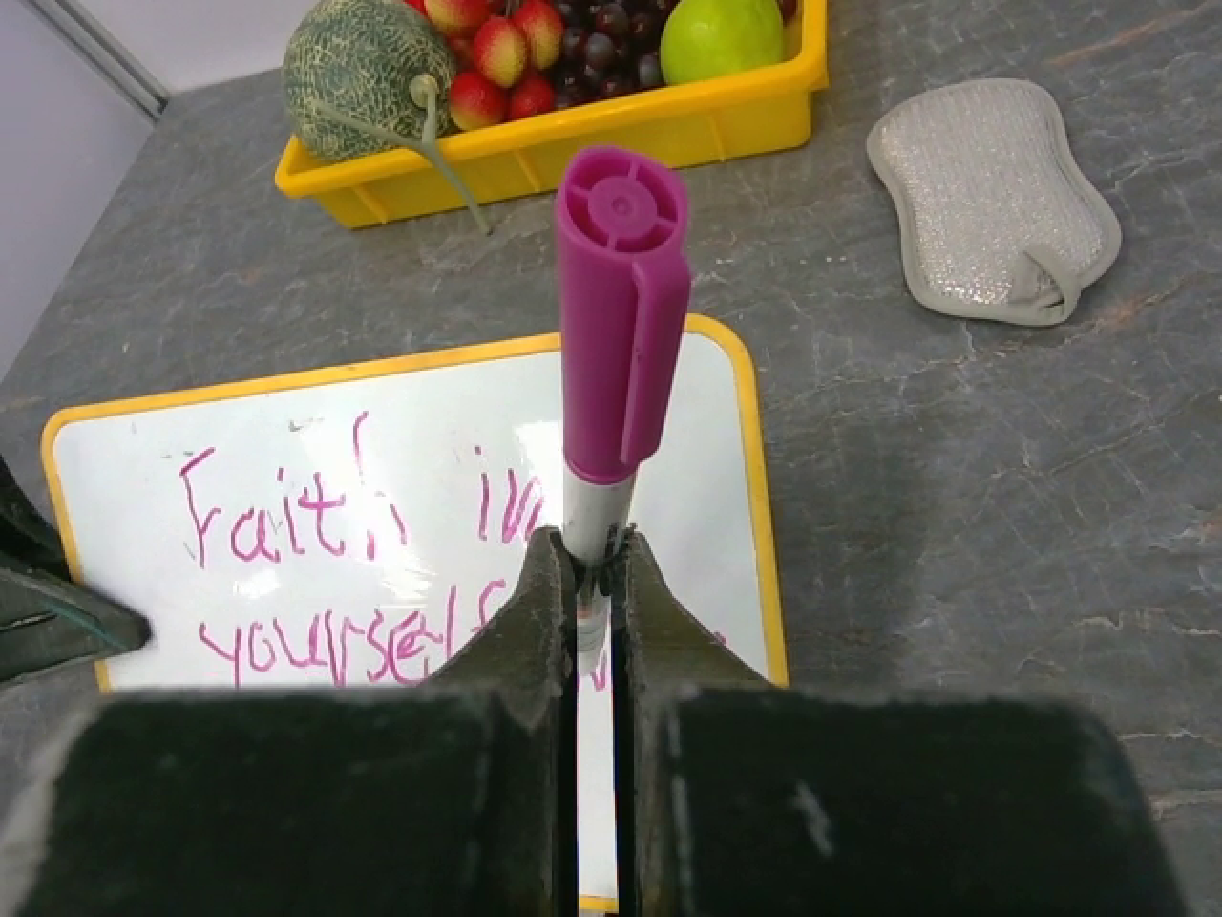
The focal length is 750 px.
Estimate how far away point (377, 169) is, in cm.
47.9
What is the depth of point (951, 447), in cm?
32.9
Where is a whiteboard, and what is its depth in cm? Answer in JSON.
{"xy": [325, 526], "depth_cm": 27.7}
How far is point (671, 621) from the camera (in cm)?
10.4
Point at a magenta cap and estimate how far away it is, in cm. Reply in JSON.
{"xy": [621, 205], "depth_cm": 6.6}
